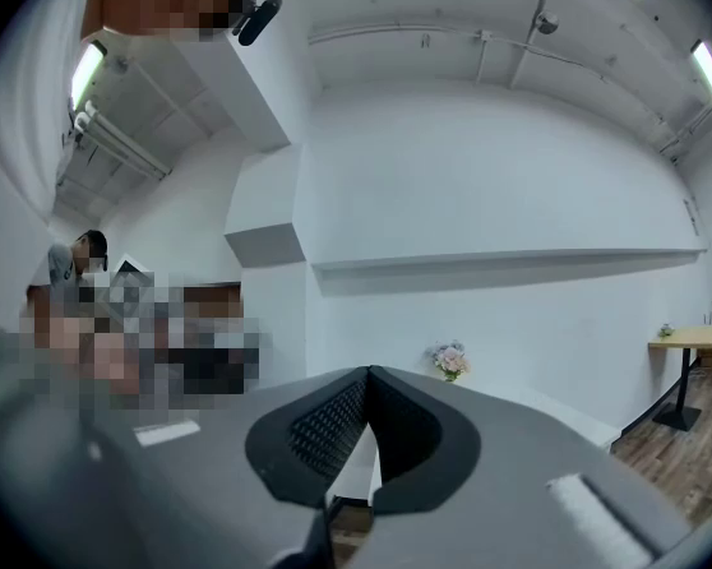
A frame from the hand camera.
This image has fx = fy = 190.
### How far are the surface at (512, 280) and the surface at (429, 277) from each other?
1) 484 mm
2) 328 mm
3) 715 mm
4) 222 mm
1)

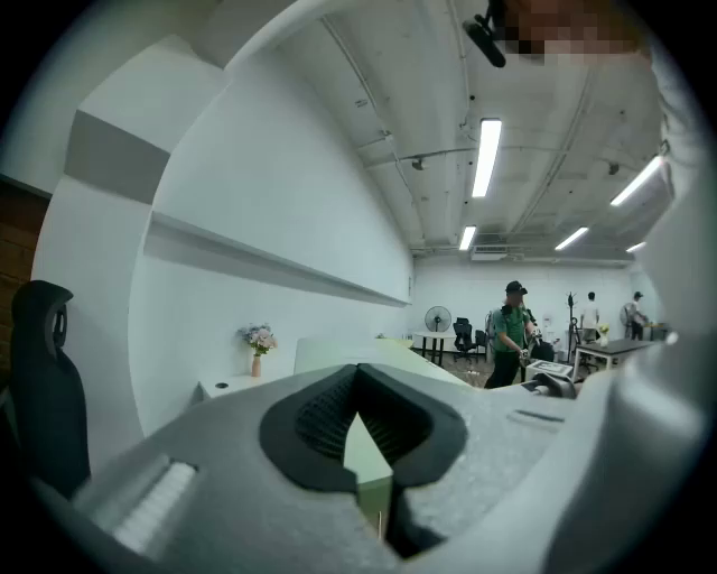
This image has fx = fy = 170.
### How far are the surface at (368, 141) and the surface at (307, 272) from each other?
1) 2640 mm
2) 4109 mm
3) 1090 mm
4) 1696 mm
4)

